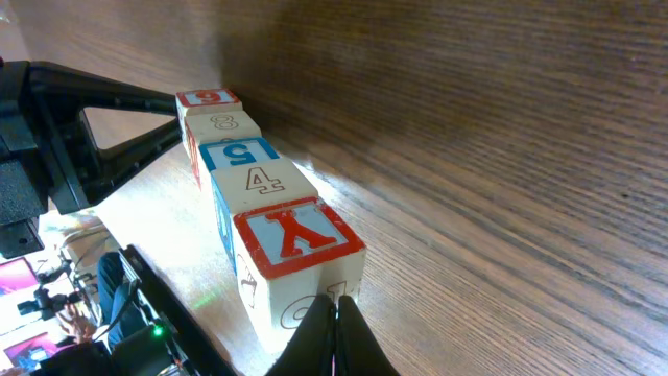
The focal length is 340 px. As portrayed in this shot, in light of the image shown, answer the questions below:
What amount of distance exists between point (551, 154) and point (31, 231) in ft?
0.656

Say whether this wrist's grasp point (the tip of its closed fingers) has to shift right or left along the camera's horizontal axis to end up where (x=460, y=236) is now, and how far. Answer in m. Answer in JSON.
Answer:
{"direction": "right", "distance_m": 0.048}

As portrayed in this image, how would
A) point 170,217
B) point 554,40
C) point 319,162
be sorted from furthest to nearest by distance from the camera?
point 170,217 > point 319,162 > point 554,40

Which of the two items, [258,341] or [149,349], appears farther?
[149,349]

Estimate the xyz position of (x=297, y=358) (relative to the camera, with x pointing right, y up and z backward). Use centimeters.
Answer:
(-0.6, -3.0, -6.0)

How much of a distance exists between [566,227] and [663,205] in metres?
0.022

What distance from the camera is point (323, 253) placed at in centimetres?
9.1

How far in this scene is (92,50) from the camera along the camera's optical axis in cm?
36.8

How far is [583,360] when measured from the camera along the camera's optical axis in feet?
0.354

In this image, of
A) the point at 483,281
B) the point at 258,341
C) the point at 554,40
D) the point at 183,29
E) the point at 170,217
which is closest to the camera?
the point at 554,40

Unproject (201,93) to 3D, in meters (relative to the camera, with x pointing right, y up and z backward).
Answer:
(-0.070, 0.051, -0.184)

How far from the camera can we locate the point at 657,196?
0.083 m

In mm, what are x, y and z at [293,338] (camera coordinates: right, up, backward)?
(-7, -30, -68)

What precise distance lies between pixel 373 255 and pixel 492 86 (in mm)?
91

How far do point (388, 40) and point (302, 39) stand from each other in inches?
1.77

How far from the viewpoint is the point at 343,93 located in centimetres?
14.1

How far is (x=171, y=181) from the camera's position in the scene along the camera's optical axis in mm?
323

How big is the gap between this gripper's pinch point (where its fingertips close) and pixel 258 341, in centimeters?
24.1

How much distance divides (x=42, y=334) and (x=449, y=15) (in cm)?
293.5

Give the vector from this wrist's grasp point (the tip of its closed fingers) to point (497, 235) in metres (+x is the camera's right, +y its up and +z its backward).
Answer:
(0.057, 0.018, -0.020)

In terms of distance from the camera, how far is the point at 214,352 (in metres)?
0.419

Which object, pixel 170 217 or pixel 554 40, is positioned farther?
pixel 170 217

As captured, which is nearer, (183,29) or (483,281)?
(483,281)

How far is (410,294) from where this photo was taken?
0.499ft

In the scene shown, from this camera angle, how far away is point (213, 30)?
0.192 metres

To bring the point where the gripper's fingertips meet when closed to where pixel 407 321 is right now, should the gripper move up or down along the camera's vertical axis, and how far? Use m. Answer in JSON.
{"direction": "down", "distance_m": 0.028}

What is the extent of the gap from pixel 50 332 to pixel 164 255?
6.375 feet
